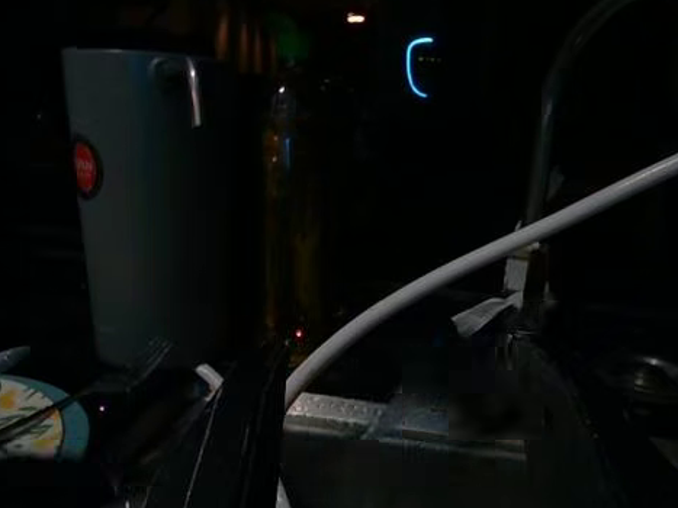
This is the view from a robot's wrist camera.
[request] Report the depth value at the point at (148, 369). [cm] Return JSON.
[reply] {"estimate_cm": 45.2}
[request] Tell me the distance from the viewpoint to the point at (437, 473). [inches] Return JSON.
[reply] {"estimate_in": 17.4}
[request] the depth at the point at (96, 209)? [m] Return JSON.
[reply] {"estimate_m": 0.448}
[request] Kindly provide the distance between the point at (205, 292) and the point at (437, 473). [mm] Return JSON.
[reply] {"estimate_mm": 233}
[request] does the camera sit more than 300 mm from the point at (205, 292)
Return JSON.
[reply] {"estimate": true}
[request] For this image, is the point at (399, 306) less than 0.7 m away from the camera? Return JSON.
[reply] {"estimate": true}
